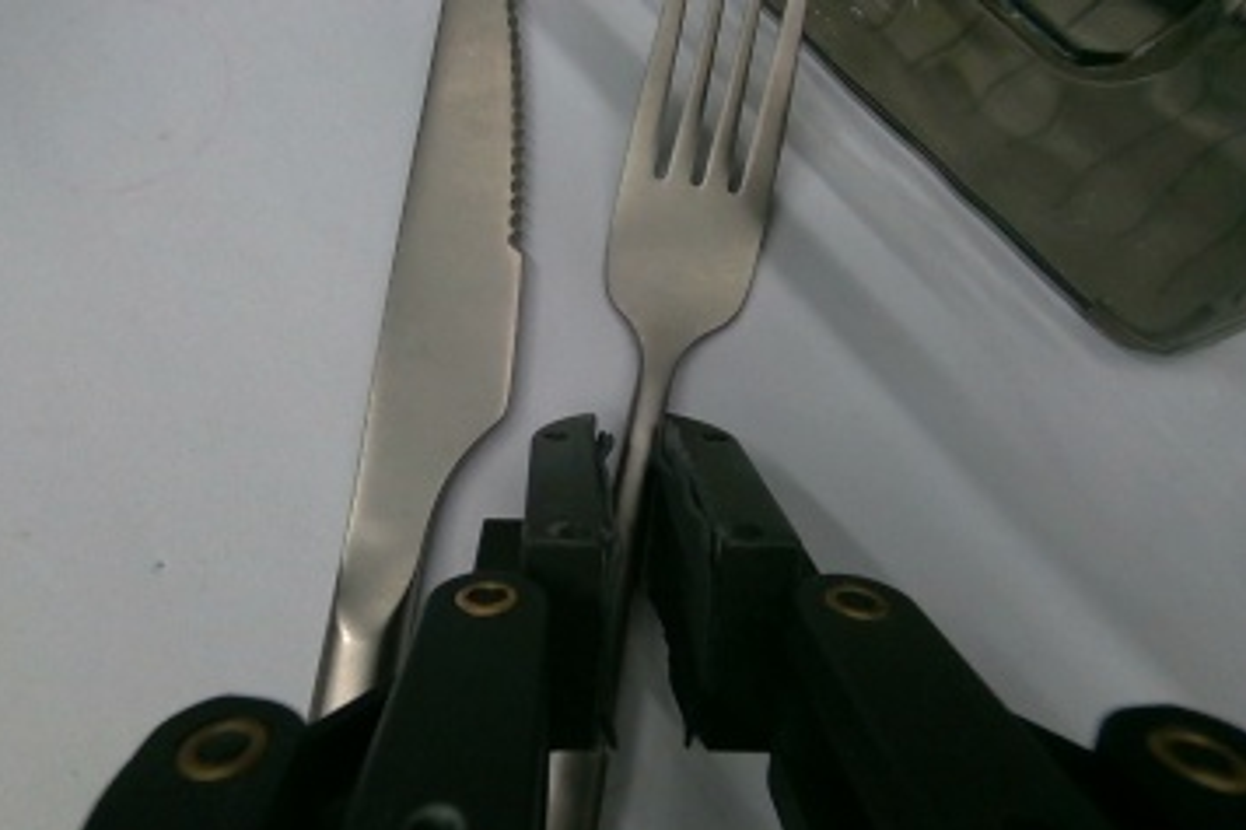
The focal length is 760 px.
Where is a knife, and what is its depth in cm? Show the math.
Pixel: (442, 358)
Edges: (379, 352), (510, 376)
Apparent span = √((510 − 379)² + (376 − 352)²) = 133 px
True span ≈ 2.1 cm
Depth = focal length × true span ÷ apparent span = 760 × 2.1 ÷ 133 = 12.0 cm
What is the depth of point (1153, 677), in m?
0.10
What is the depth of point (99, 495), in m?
0.12
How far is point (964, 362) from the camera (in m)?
0.11
